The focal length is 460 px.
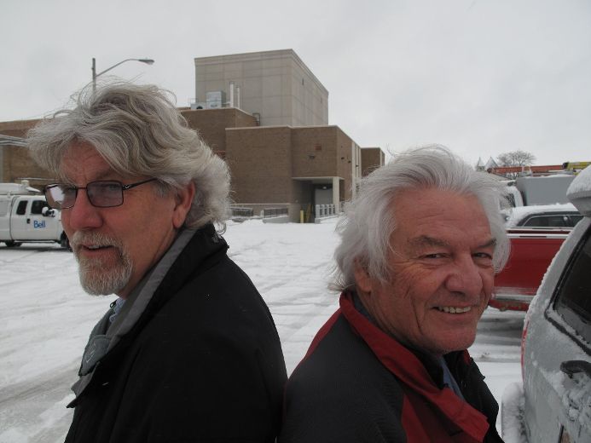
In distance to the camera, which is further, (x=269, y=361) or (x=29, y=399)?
(x=29, y=399)

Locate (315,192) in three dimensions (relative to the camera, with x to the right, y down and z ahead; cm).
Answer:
(216, -314, 5006)

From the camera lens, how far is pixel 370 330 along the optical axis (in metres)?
1.46

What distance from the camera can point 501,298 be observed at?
6.17m

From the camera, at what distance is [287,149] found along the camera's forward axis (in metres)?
43.7

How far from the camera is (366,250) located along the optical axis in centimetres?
162

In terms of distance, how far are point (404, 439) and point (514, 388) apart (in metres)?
1.31

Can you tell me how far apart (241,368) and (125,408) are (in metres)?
0.33

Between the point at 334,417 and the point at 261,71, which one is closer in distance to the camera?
the point at 334,417

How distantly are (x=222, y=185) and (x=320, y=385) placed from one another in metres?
1.06

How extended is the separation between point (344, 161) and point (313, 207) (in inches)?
238

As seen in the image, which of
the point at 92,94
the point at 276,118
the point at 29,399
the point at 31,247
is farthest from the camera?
the point at 276,118

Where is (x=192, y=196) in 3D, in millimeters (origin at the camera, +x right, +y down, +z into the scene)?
(-424, -103, 1870)

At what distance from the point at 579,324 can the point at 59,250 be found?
53.9 ft

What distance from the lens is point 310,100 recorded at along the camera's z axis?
6262 cm

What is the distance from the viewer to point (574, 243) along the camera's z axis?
2137mm

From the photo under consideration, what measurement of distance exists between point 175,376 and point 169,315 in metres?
0.20

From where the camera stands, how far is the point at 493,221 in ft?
5.67

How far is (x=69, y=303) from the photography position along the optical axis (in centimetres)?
781

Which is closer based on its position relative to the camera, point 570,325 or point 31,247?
point 570,325

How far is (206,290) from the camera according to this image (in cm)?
148

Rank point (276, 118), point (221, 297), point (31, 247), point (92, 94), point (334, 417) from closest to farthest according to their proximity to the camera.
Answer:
point (334, 417) → point (221, 297) → point (92, 94) → point (31, 247) → point (276, 118)

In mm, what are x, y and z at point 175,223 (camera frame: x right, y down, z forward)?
(-473, 8, 1788)
